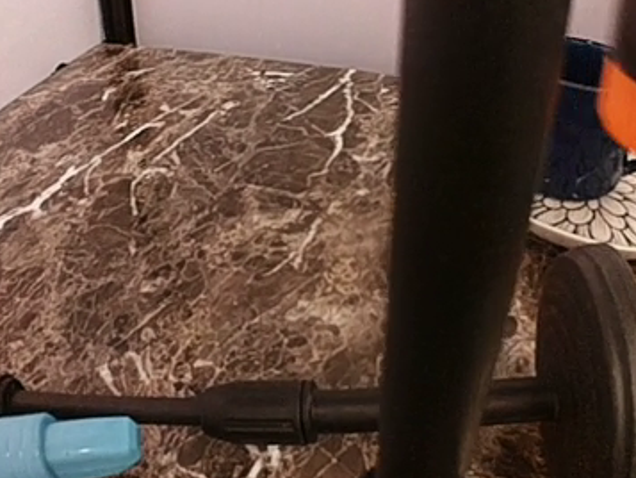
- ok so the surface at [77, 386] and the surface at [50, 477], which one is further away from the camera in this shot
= surface at [77, 386]
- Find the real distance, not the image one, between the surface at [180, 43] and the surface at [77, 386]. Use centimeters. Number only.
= 52.3
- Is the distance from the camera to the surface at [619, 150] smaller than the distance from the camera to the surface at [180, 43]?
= Yes
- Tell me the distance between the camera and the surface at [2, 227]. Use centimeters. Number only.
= 37.8
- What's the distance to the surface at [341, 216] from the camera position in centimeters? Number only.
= 38.3
